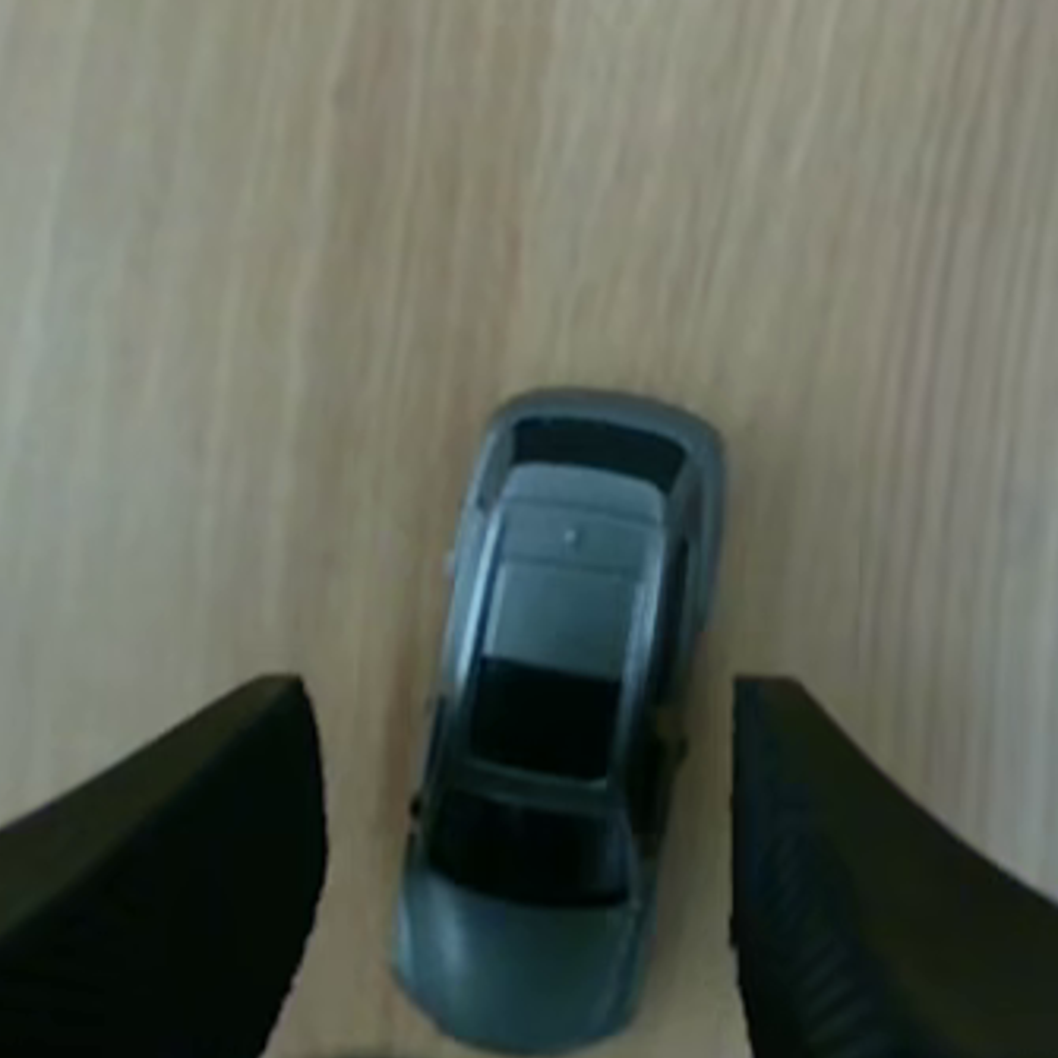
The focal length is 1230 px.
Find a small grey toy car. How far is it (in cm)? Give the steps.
Location: (589, 519)
Opposite edges: (496, 1046), (615, 397)
Apparent size = √((615 − 496)² + (1046 − 397)²) = 660 px
True size ≈ 6.6 cm
Depth = focal length × true size / apparent size = 1230 × 6.6 / 660 = 12.3 cm
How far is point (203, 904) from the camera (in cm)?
10.2
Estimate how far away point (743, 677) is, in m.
0.13
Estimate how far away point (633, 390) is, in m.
0.14
